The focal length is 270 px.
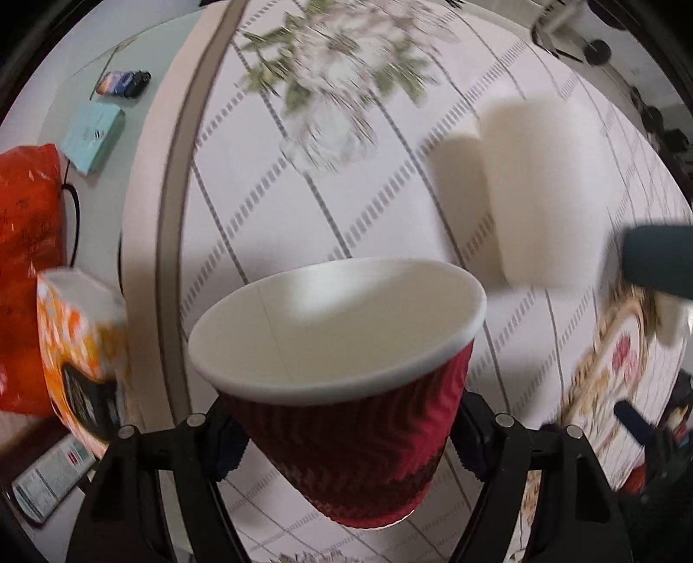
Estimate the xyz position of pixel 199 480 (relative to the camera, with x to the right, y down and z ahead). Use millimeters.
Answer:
(-34, 45, 48)

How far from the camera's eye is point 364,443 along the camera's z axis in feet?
0.17

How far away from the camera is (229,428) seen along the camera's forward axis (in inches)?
2.90

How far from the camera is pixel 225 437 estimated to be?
0.07 metres

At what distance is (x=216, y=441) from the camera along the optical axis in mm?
66

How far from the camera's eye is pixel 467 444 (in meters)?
0.07

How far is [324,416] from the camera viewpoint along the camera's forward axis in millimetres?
49

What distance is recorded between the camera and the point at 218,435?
6.9cm

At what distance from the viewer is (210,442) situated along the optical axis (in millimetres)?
66

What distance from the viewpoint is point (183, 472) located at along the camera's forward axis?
49mm
